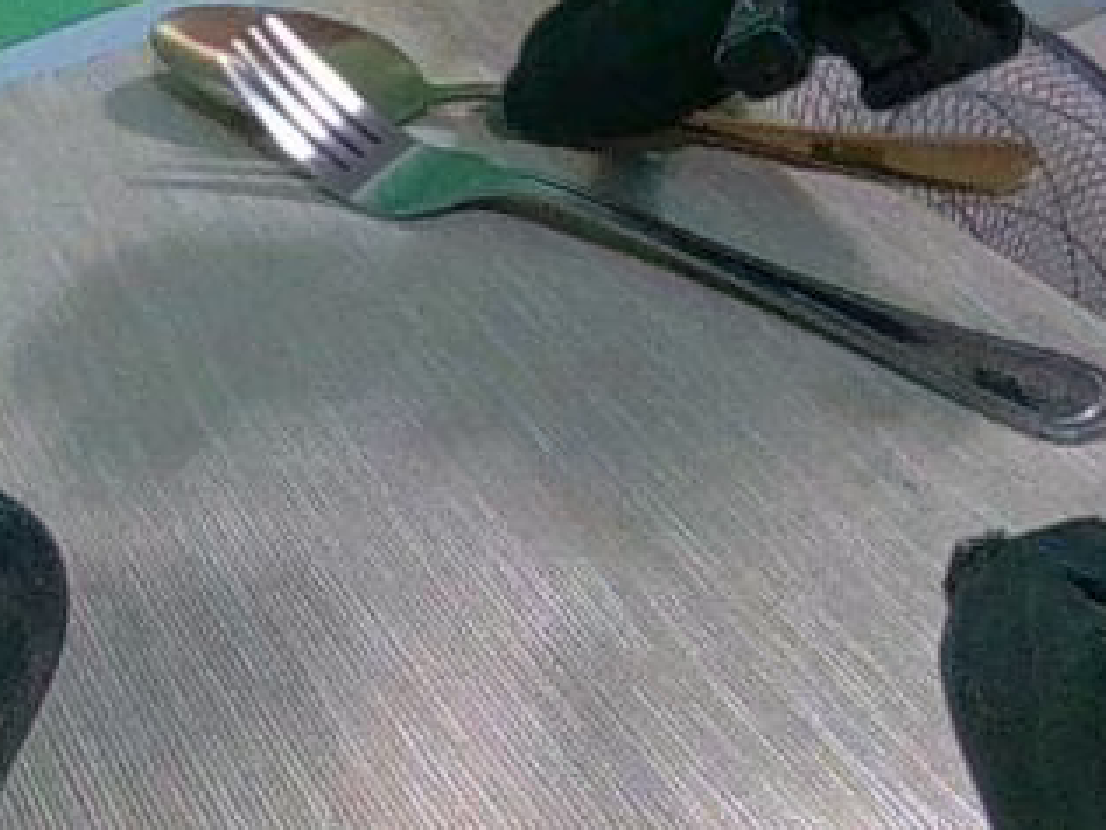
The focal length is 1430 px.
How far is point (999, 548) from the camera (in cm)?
9.5
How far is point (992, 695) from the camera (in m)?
0.095
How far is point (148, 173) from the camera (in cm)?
31.3
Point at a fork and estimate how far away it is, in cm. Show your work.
Location: (362, 159)
Endpoints: (230, 75), (1086, 440)
Span in the image = sqrt((1086 - 230)**2 + (440 - 75)**2) = 931 px
True span ~ 18.4 cm
Distance from the camera = focal length * true span / span in the image = 1430 * 18.4 / 931 = 28.3 cm
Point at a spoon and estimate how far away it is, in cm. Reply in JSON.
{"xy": [194, 36], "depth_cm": 31.8}
